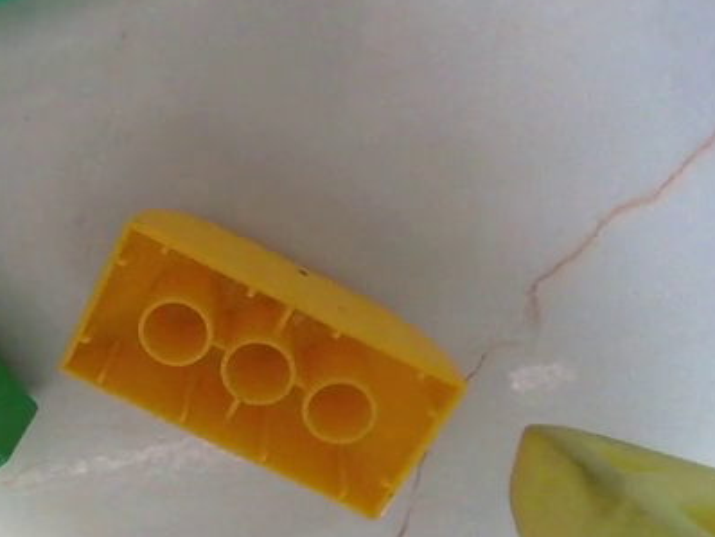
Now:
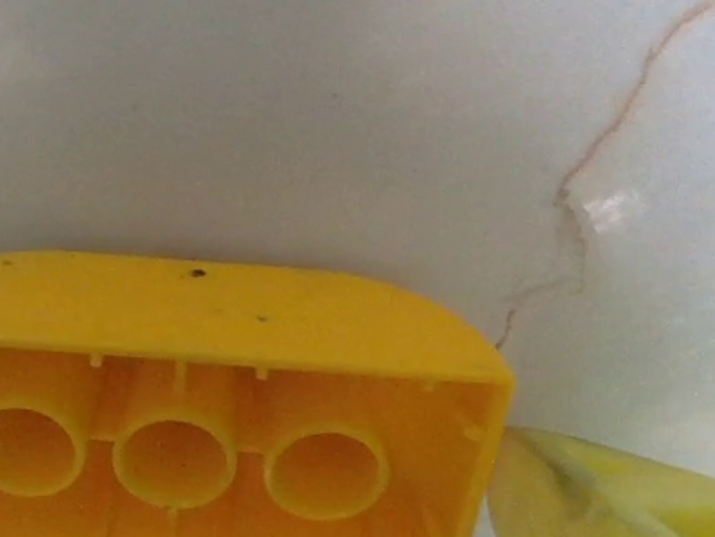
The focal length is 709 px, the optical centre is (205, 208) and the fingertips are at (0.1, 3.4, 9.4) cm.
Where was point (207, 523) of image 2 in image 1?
[248, 424]
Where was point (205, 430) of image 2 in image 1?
[285, 358]
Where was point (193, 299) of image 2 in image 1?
[303, 286]
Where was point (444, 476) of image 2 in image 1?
[405, 436]
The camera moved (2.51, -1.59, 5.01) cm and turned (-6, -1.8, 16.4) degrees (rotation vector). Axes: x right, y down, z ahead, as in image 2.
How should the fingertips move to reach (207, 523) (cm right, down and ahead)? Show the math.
Match in image 1: (248, 424)
Lens distortion: small
With the camera's turn undone = (248, 424) rotated by (6, 1.8, -16.4) degrees = (316, 323)
Parallax in y = 323 − 523 = -200 px
Pixels from centre = 323 − 208 = 115 px
Depth = (focal length × move down − pixels from centre × move ahead) ÷ parallax = (709 × (-1.59) − 115 × 5.01) ÷ (-200) = (-1127.31 − 576.15) ÷ (-200) = -1703.46 ÷ (-200) = 8.5 cm
Right of the camera = (x − centre x) × depth ÷ focal length = (207 − 205) × 8.5 ÷ 709 = 0.0 cm
Down from the camera = (y − centre y) × depth ÷ focal length = (523 − 208) × 8.5 ÷ 709 = 3.8 cm
Offset = (right, down, depth) − fingertips = (0.0, 3.8, 8.5) − (0.1, 3.4, 9.4) = (-0.1, 0.4, -0.9) cm
Between the fingers? yes
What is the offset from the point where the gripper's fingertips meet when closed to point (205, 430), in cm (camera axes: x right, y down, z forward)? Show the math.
Match in image 1: (285, 358)
Lens distortion: small
With the camera's turn undone = (285, 358) rotated by (6, 1.8, -16.4) degrees = (334, 252)
Parallax in y = 252 − 430 = -178 px
Pixels from centre = 252 − 208 = 44 px
Depth = (focal length × move down − pixels from centre × move ahead) ÷ parallax = (709 × (-1.59) − 44 × 5.01) ÷ (-178) = (-1127.31 − 220.44) ÷ (-178) = -1347.75 ÷ (-178) = 7.6 cm
Right of the camera = (x − centre x) × depth ÷ focal length = (205 − 205) × 7.6 ÷ 709 = 0.0 cm
Down from the camera = (y − centre y) × depth ÷ focal length = (430 − 208) × 7.6 ÷ 709 = 2.4 cm
Offset = (right, down, depth) − fingertips = (0.0, 2.4, 7.6) − (0.1, 3.4, 9.4) = (-0.1, -1.0, -1.8) cm
Between the fingers? maybe
